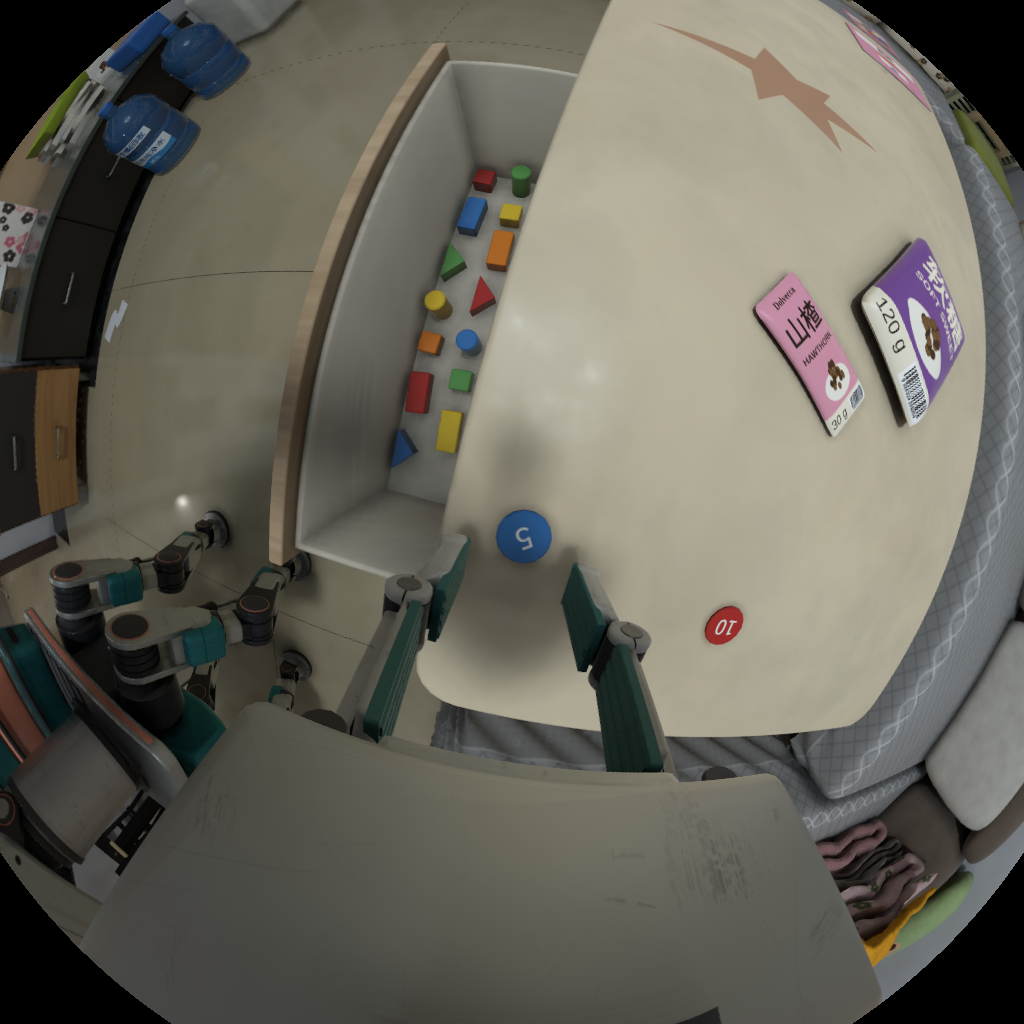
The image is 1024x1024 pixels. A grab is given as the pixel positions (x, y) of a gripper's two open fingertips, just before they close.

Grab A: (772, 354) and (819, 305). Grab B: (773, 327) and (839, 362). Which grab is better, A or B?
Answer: A

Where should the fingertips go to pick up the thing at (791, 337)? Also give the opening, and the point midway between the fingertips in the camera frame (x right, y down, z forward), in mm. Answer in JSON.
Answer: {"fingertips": [[790, 384], [835, 328]], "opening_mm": 77, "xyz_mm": [225, -116, 192]}

